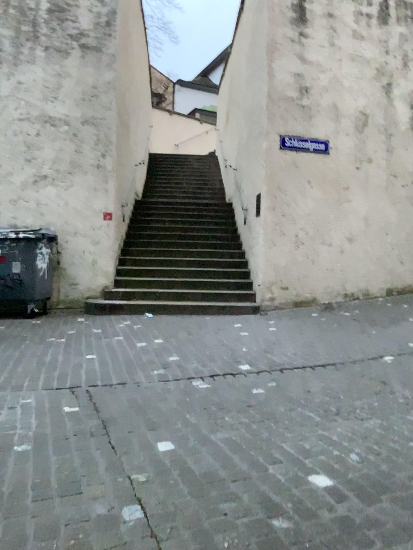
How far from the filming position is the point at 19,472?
2.15 metres

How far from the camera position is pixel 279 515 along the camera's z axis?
1831 mm

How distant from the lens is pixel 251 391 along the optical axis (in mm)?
3688

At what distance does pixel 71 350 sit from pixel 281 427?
285 cm

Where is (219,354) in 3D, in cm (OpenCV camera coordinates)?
(15, 93, 496)

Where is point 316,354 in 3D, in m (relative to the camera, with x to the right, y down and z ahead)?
(1.20, 0.93, 4.96)

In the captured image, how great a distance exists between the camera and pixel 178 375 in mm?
4121

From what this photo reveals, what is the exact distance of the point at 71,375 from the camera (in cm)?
400

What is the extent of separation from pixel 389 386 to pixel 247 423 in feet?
4.90

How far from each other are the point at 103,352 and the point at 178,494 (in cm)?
308

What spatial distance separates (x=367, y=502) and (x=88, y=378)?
103 inches

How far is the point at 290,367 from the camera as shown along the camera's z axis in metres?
4.49

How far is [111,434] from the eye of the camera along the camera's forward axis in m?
2.67

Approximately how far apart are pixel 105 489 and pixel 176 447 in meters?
0.57

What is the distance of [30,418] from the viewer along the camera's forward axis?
2924mm

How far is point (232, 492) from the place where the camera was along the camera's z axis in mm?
2004

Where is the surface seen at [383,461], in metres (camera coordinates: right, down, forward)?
(0.91, 0.99, 2.34)
